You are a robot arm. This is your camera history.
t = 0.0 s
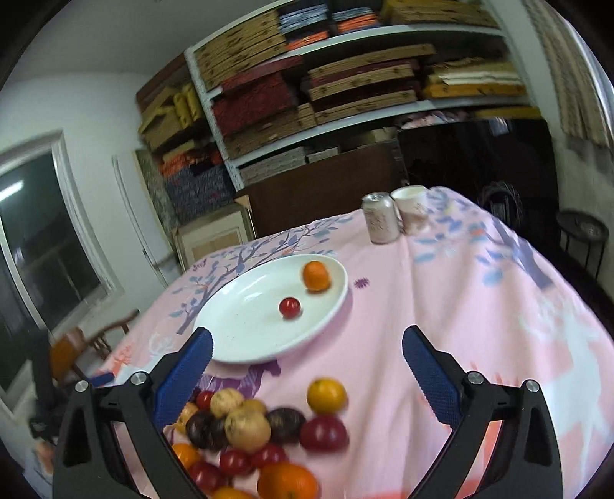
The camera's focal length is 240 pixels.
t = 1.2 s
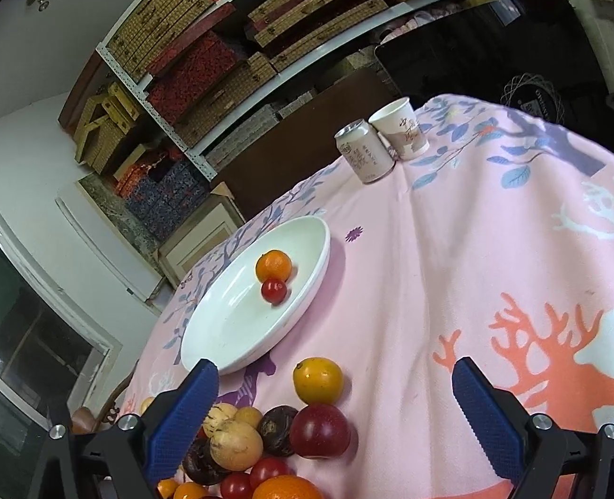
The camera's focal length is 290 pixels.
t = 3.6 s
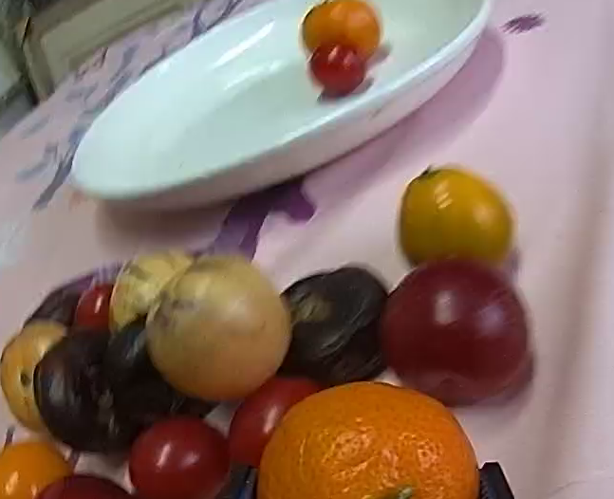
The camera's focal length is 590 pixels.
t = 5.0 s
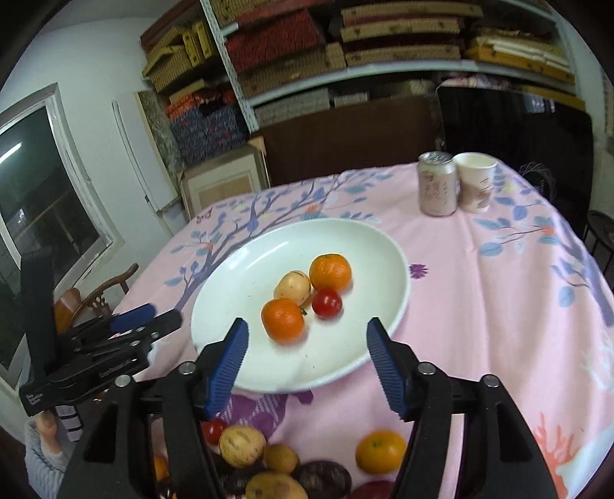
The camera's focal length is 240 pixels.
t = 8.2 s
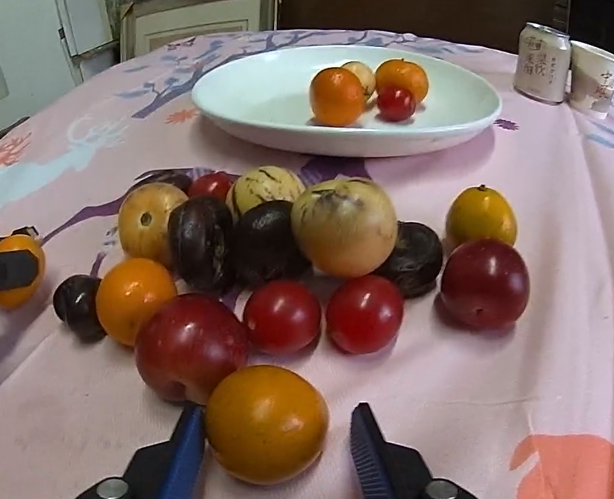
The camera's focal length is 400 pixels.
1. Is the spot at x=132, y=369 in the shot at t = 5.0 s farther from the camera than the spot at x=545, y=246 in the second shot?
No.
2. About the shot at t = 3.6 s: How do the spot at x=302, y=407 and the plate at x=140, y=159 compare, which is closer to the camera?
The spot at x=302, y=407.
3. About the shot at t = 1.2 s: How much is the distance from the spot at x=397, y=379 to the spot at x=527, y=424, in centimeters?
Approx. 11.8cm.
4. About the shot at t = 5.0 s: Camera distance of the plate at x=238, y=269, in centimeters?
Approx. 33.7cm.
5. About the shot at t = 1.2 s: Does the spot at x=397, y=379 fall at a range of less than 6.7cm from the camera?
No.
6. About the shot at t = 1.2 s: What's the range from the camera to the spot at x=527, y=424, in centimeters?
Approx. 5.3cm.
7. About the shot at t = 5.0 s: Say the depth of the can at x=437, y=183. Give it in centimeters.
Approx. 29.5cm.
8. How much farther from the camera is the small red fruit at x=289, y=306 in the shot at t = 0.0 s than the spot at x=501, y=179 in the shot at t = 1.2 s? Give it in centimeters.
10.1cm.
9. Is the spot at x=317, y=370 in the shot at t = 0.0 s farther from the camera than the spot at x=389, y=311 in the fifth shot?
Yes.
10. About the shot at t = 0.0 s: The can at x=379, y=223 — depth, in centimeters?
Approx. 43.3cm.
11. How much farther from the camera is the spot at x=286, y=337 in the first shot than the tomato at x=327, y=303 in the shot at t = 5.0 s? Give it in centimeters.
7.3cm.
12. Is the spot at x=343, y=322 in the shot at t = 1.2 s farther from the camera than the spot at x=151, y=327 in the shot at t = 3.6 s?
Yes.
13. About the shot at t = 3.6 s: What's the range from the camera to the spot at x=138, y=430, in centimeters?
Approx. 18.2cm.
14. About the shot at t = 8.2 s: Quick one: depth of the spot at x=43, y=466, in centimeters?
Approx. 11.6cm.
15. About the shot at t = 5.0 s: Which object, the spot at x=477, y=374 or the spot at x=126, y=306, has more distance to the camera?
The spot at x=126, y=306.
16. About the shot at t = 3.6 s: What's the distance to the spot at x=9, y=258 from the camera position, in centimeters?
Approx. 37.3cm.
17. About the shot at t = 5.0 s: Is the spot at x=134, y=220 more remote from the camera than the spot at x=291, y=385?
Yes.
